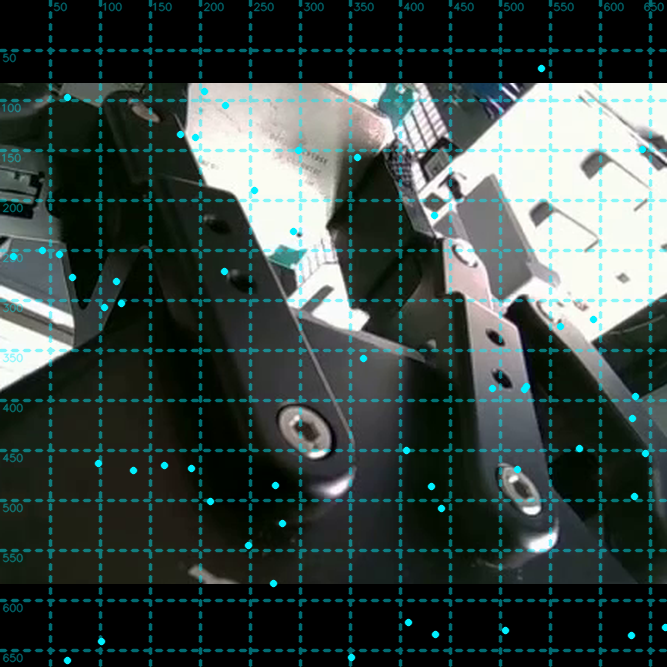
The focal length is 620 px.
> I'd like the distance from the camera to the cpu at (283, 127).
approx. 0.155 meters
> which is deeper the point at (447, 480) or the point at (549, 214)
the point at (549, 214)
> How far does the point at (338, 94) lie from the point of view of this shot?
approx. 0.153 meters
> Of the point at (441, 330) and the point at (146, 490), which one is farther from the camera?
the point at (441, 330)
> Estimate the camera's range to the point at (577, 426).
approx. 0.123 meters
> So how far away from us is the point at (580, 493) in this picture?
approx. 0.119 meters
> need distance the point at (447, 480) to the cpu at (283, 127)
approx. 0.103 meters
